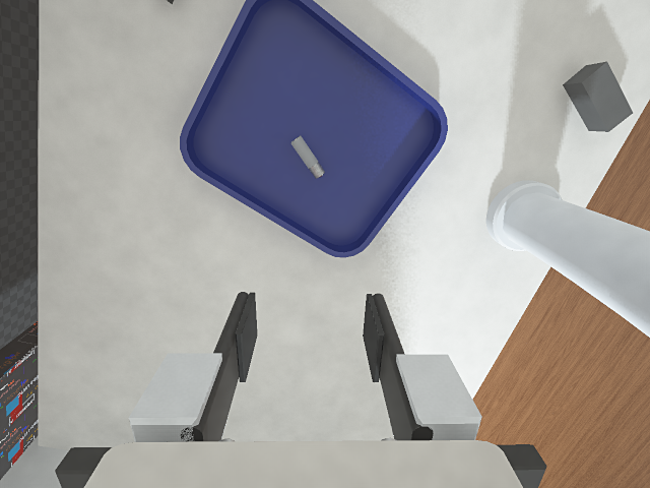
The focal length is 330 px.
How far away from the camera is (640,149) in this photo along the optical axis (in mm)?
1150

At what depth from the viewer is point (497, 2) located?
0.347 m

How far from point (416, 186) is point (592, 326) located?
1499 millimetres

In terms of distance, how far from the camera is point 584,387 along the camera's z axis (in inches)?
60.67

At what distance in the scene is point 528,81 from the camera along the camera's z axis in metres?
0.377

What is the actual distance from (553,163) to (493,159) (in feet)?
0.255

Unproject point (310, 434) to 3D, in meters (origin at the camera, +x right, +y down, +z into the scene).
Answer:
(-0.025, 0.322, 0.560)

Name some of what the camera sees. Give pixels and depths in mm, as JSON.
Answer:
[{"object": "battery", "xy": [308, 157], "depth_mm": 378}, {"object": "tray", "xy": [322, 103], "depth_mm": 372}, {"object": "block", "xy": [598, 98], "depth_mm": 359}]

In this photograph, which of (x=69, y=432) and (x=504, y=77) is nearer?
(x=504, y=77)

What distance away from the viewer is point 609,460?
5.691ft

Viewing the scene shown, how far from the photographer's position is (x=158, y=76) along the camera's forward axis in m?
0.357

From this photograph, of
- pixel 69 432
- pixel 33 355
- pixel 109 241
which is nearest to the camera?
pixel 109 241

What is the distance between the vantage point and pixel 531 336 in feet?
4.652

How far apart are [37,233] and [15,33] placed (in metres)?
0.383

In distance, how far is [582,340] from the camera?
4.721 ft

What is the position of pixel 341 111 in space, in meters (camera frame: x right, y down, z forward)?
(0.019, -0.150, 0.376)

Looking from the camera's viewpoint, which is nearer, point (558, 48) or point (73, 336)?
point (558, 48)

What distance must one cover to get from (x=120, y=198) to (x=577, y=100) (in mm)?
548
